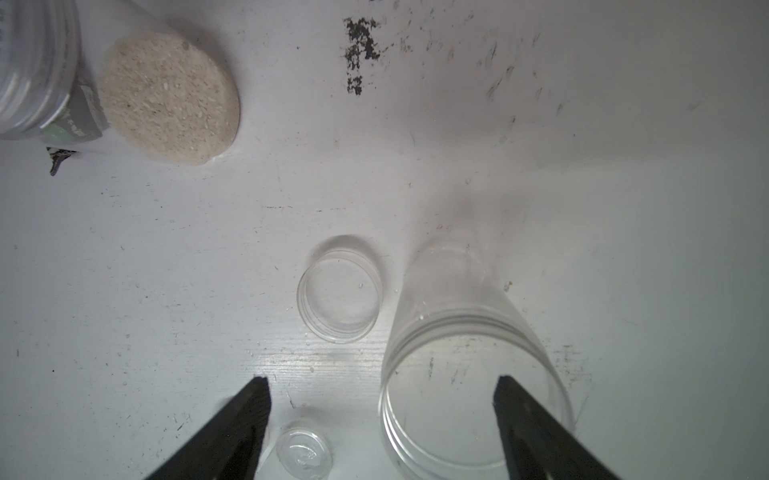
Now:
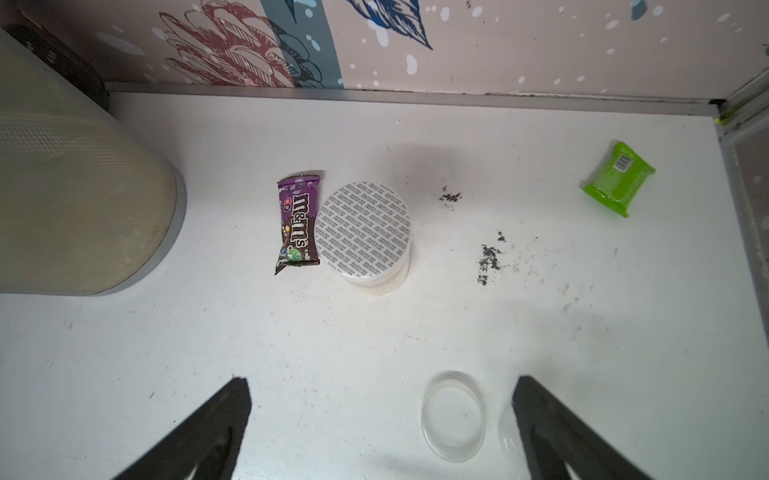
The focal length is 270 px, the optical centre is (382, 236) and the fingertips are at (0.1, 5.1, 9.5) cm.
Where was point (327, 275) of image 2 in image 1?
[136, 155]
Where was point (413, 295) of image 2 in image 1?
[259, 146]
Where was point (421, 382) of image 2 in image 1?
[298, 261]
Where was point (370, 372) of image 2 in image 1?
[234, 267]
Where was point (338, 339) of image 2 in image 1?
[182, 238]
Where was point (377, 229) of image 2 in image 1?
out of view
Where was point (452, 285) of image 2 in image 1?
[312, 109]
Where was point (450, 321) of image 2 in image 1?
[320, 168]
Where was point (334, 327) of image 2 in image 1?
[171, 223]
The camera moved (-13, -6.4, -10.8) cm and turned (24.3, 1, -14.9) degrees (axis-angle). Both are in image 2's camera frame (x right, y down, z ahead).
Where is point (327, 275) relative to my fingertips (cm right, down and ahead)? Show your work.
In image 1: (136, 155)
Lens distortion: small
With the camera's turn undone = (136, 155) rotated by (-24.3, -1, 14.9) degrees = (160, 213)
Shift in x = 160 - 327 = -167 px
Pixels from centre = 160 - 382 = -222 px
Depth = (focal length × move right - pixels from centre × move ahead) / shift = (270 × (-13) - (-222) × (-10.8)) / (-167) = (-3510 - 2397.6) / (-167) = -5907.6 / (-167) = 35.4 cm
Right of the camera ≈ -7.2 cm
Down from the camera ≈ 4.8 cm
Offset = (right, down, depth) - fingertips = (-7.2, 4.8, 35.4) - (0.1, 5.1, 9.5) = (-7.3, -0.3, 25.9) cm
Between the fingers? no
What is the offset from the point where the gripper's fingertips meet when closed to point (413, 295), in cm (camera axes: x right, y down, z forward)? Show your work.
In image 1: (259, 146)
Lens distortion: small
With the camera's turn undone = (259, 146) rotated by (-24.3, -1, 14.9) degrees = (273, 235)
Shift in x = 273 - 413 = -140 px
Pixels from centre = 273 - 382 = -109 px
Depth = (focal length × move right - pixels from centre × move ahead) / shift = (270 × (-13) - (-109) × (-10.8)) / (-140) = (-3510 - 1177.2) / (-140) = -4687.2 / (-140) = 33.5 cm
Right of the camera ≈ 3.9 cm
Down from the camera ≈ 6.8 cm
Offset = (right, down, depth) - fingertips = (3.9, 6.8, 33.5) - (0.1, 5.1, 9.5) = (3.8, 1.7, 24.0) cm
Between the fingers? no
